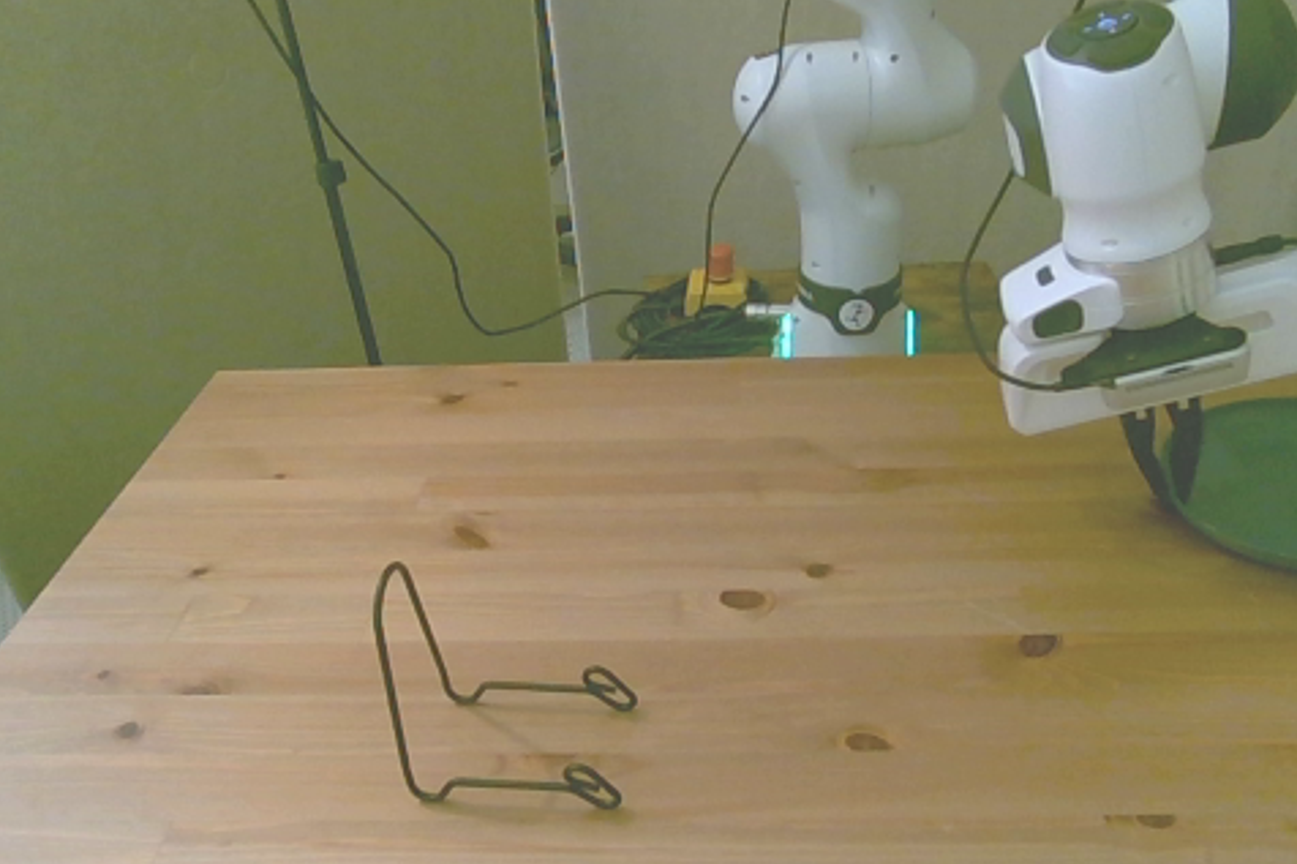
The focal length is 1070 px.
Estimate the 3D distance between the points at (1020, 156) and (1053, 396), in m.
0.156
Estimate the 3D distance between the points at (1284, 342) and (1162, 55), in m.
0.213
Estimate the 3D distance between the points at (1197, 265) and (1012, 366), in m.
0.122
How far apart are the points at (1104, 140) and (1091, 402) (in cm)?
18.7
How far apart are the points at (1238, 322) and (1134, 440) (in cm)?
10.3
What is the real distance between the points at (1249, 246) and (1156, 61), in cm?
15.2
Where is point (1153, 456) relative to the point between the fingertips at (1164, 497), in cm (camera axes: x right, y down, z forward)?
-2.2, -3.0, -3.2
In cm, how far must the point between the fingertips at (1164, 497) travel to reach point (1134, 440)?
6.7
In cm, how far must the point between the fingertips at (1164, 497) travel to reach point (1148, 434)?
6.8
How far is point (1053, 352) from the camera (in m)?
0.682
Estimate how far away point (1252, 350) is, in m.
0.671
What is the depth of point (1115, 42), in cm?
56.7
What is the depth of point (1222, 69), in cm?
63.6
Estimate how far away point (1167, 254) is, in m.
0.614
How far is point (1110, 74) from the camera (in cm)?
56.7
